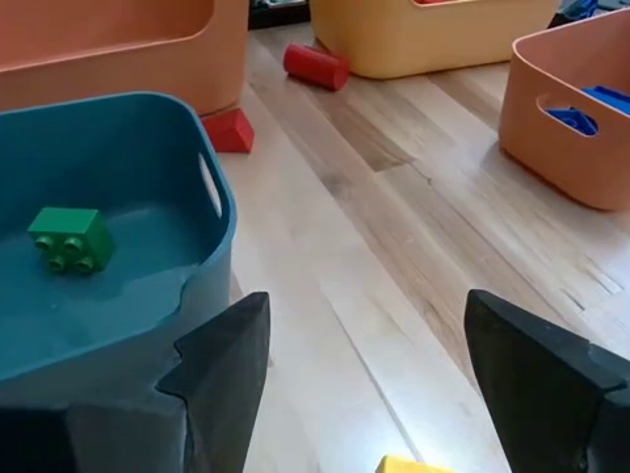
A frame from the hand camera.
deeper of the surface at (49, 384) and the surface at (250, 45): The surface at (250, 45).
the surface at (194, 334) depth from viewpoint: 81 millimetres.
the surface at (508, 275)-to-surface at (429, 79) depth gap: 179 millimetres.
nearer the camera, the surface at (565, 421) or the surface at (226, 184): The surface at (565, 421).
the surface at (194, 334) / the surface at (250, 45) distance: 482 millimetres.
